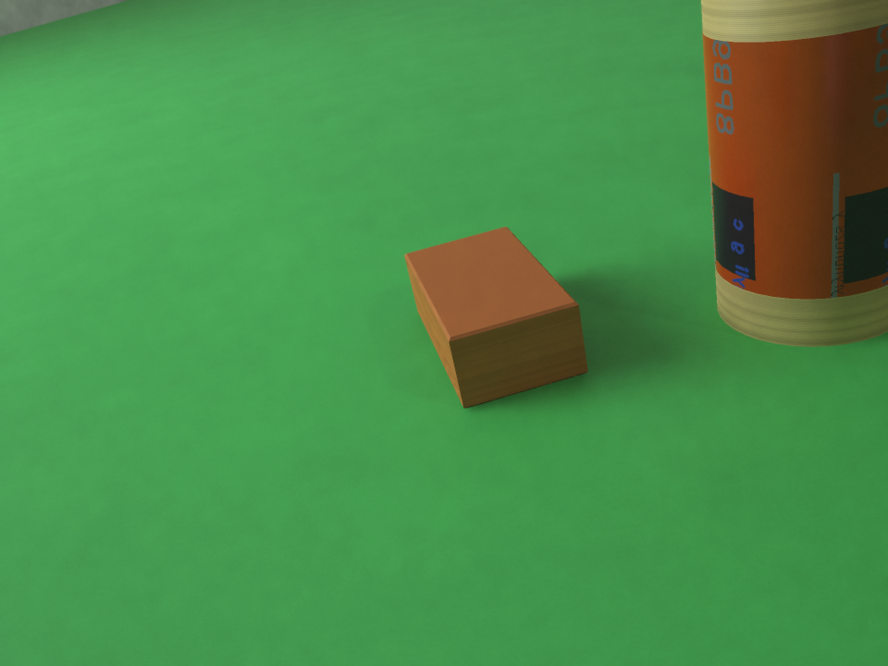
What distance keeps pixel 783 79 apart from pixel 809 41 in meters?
0.010

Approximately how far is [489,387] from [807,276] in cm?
9.1

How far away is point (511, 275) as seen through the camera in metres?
0.257

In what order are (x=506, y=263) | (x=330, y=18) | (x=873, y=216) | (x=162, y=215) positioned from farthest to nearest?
1. (x=330, y=18)
2. (x=162, y=215)
3. (x=506, y=263)
4. (x=873, y=216)

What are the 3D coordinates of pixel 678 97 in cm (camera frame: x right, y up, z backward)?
(13.6, 13.6, -48.5)

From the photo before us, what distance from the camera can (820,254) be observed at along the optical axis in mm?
219

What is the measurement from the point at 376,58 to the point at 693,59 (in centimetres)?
36.5

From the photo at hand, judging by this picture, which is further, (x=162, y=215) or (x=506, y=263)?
(x=162, y=215)

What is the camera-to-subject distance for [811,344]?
23.3cm

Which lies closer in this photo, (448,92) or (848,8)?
(848,8)

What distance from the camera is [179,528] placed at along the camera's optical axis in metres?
0.217

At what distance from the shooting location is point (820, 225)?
0.216m

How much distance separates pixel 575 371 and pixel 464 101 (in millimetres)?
385

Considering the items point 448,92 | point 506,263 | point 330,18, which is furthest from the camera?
point 330,18

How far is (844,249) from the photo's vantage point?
218mm

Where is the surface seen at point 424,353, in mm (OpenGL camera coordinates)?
(-7, -7, -274)

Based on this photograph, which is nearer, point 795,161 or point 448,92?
point 795,161

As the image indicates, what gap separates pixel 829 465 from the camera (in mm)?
190

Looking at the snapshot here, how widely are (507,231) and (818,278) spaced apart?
4.11 inches

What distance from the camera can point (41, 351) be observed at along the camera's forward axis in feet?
1.117

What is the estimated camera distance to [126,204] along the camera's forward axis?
519mm

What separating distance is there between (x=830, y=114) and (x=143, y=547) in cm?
20.1

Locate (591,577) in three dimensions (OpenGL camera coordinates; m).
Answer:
(0.031, -0.051, -0.174)
